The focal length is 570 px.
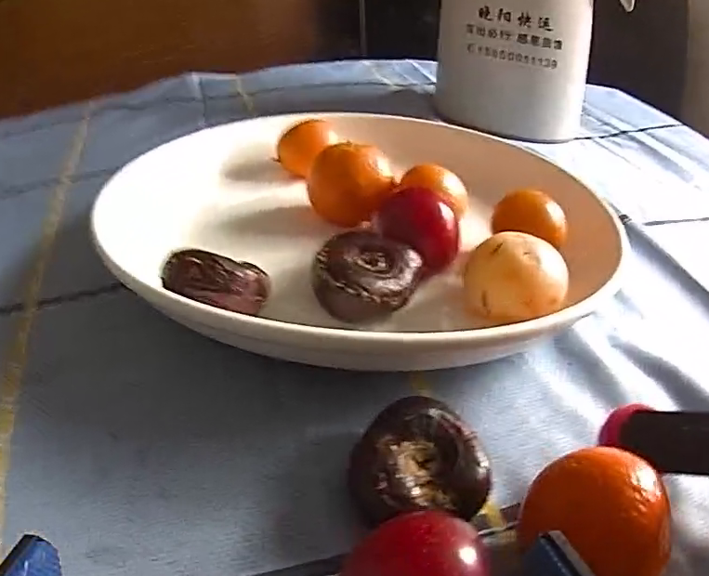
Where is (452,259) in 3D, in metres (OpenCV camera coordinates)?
(0.043, -0.013, 0.250)

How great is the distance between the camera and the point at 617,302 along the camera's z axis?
274mm

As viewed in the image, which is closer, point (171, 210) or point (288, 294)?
point (288, 294)

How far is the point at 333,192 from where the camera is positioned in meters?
0.285

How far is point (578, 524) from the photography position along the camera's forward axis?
12.4cm

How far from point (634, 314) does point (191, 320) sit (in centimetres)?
21.1

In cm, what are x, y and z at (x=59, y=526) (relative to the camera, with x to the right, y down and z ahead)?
(-9.2, 7.2, 15.0)

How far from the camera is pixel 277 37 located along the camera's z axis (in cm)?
113.6

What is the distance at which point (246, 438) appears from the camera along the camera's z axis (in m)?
0.187

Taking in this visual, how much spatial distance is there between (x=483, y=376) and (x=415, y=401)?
0.052 meters

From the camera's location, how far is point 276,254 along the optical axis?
0.906ft

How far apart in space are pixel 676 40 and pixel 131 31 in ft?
4.429

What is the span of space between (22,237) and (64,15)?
912 millimetres

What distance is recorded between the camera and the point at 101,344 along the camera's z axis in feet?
0.737

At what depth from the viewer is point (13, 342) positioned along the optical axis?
22.4 centimetres

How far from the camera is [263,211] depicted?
31.5 cm

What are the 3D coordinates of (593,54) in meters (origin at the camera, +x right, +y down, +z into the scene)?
(0.599, -0.599, 1.262)

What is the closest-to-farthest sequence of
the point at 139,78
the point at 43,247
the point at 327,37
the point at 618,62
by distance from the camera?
the point at 43,247, the point at 139,78, the point at 327,37, the point at 618,62

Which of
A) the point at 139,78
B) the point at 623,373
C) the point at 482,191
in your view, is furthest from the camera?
the point at 139,78

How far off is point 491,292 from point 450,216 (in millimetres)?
45

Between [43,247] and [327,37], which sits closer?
[43,247]

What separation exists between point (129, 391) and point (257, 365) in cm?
5.1

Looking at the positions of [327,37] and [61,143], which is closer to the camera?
[61,143]
